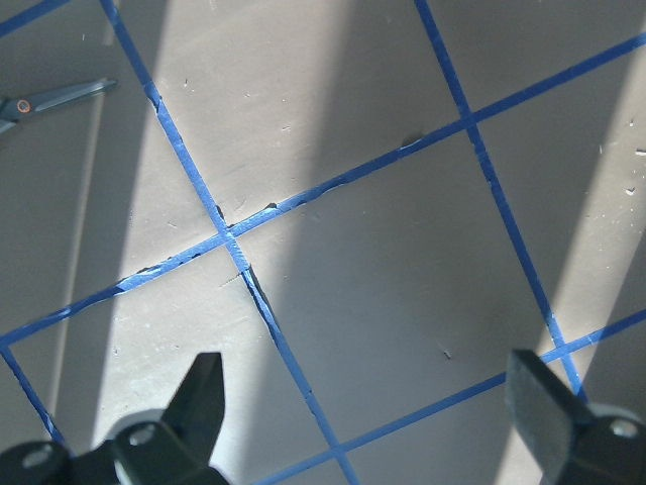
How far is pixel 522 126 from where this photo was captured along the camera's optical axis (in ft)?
1.358

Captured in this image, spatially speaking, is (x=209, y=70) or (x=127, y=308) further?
(x=127, y=308)

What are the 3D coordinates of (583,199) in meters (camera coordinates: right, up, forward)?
(0.228, 0.038, 0.425)

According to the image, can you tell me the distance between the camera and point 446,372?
1.470 ft

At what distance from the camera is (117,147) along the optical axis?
40.9cm

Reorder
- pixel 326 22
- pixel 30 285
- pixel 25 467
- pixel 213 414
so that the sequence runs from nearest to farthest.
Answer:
pixel 25 467 < pixel 213 414 < pixel 326 22 < pixel 30 285

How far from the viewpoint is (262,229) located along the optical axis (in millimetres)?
423

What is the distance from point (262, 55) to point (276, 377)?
11.41 inches

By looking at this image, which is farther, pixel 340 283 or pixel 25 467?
pixel 340 283

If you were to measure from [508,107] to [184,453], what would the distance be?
402mm

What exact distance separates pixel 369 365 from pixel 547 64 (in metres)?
0.311

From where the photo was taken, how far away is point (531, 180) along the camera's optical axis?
0.421 m

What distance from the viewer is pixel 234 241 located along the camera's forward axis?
42.4 centimetres

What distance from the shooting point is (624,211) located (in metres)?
0.427

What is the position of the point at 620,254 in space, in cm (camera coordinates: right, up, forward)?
(26.6, -1.2, 43.3)

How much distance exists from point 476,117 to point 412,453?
12.73 inches

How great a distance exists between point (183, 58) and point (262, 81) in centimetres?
7.0

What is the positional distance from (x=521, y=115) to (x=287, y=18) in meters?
0.218

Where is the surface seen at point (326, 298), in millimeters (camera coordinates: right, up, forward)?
(-4, -53, 434)

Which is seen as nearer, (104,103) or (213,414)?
(213,414)

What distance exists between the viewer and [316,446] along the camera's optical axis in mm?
457

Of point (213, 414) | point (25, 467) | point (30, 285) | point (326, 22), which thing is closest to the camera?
point (25, 467)

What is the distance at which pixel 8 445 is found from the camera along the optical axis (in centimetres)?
45.2
